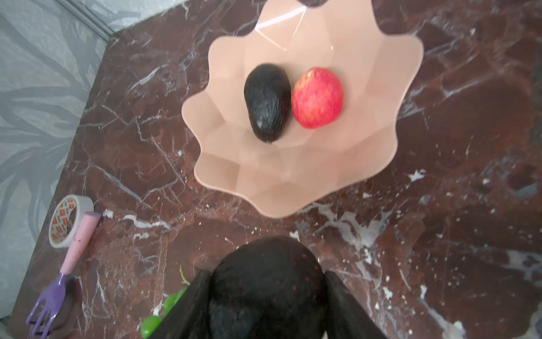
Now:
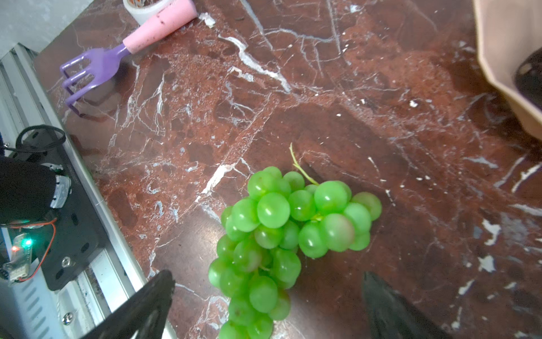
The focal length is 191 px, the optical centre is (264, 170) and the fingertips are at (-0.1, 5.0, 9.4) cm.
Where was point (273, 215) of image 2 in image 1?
out of view
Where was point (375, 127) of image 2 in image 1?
[220, 217]
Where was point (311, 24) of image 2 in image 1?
[163, 177]
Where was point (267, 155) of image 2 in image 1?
[175, 280]
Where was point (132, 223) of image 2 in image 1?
out of view
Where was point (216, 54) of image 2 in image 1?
[122, 233]
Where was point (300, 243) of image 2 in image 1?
out of view
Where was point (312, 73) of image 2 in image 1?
[176, 207]
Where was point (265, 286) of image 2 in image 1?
out of view
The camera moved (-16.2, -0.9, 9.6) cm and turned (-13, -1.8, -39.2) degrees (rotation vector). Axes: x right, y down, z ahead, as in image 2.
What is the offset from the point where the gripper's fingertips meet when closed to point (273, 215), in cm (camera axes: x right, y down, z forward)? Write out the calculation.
Match in image 1: out of view, so can't triangulate
Depth ≈ 10.2 cm
Right of the camera = (x - centre x) * depth / focal length = (273 - 264) * 10.2 / 191 = 0.5 cm
Down from the camera = (y - centre y) * depth / focal length = (215 - 170) * 10.2 / 191 = 2.4 cm
From the fingertips = (right, down, depth) - fingertips = (0.5, 2.4, 10.2) - (-0.1, 5.0, 9.4) = (0.6, -2.6, 0.8) cm
Between the fingers? no
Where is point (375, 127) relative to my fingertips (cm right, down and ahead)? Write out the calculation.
Match in image 1: (220, 217)
Lens distortion: small
With the camera's turn undone = (220, 217) rotated by (13, 1.8, 39.2) degrees = (221, 140)
Disparity in x = 221 - 375 = -154 px
Pixels from centre = 221 - 264 = -43 px
Depth = (focal length * move right - pixels from centre * move ahead) / disparity = (191 * (-16.2) - (-43) * 9.6) / (-154) = (-3094.2 - (-412.8)) / (-154) = -2681.4 / (-154) = 17.4 cm
Right of the camera ≈ 10.2 cm
Down from the camera ≈ -3.7 cm
From the fingertips = (right, down, depth) - fingertips = (10.2, -3.7, 17.4) - (-0.1, 5.0, 9.4) = (10.3, -8.7, 8.0) cm
Between the fingers? no
